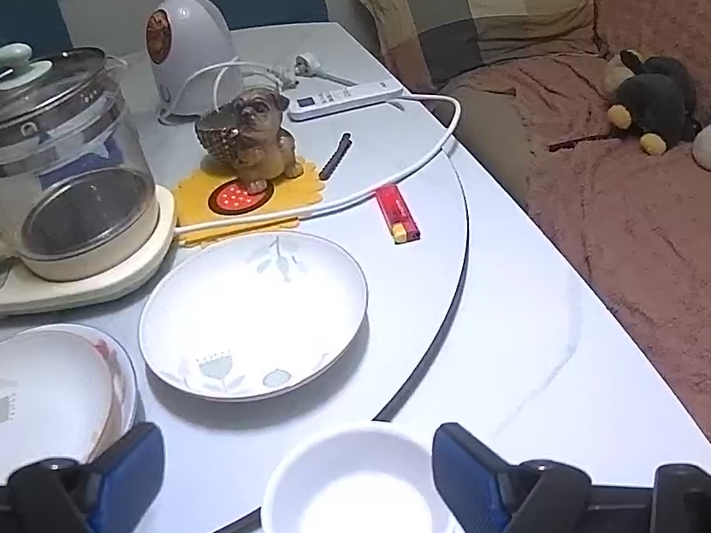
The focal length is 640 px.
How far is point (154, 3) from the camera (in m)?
1.68
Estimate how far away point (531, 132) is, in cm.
136.4
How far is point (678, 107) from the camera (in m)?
1.24
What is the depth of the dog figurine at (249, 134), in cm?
67.6
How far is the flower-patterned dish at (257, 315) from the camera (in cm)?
51.6
